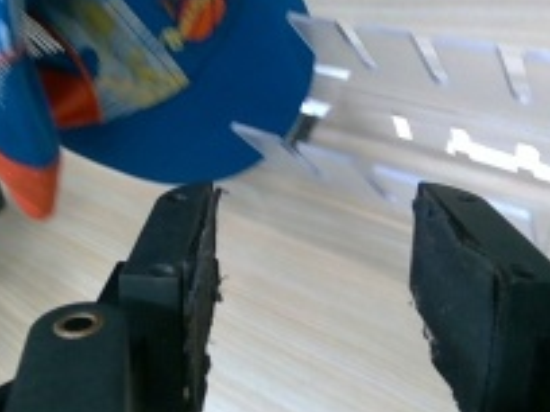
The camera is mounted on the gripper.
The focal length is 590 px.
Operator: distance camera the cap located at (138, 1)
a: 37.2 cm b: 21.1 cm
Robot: b
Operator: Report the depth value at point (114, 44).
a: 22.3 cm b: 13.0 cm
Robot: a
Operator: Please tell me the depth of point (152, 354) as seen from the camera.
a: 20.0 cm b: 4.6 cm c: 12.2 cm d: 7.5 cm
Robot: d
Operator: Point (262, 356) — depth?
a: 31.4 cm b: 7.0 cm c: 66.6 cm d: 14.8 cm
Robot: a
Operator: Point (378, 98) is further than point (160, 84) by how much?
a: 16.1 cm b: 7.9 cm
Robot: b
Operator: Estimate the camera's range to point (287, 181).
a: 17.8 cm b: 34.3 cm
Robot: b
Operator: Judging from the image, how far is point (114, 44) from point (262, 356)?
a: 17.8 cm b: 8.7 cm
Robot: a
